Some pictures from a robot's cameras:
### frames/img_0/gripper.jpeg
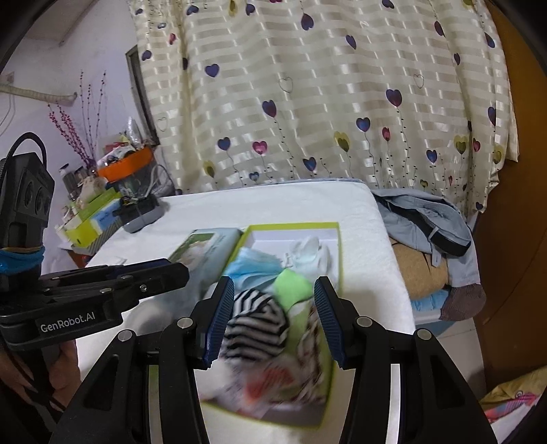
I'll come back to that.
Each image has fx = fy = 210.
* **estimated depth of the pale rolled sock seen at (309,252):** 23.4cm
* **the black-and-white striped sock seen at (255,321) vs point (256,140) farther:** Point (256,140)
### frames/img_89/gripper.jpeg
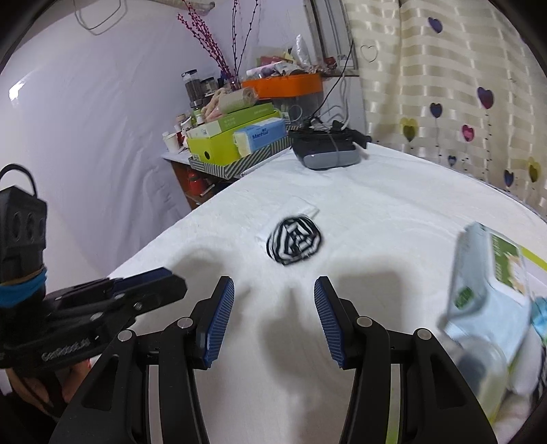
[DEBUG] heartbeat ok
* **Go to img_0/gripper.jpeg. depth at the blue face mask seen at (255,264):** 23.9cm
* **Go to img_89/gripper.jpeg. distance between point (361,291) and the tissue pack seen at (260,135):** 44.6cm
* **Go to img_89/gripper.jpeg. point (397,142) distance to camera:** 50.6cm
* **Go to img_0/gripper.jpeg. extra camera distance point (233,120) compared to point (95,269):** 50.6cm
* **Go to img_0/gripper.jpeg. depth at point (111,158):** 70.7cm
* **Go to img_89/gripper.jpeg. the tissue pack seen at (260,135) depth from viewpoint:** 50.2cm
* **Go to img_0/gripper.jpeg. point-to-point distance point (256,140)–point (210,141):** 16.3cm
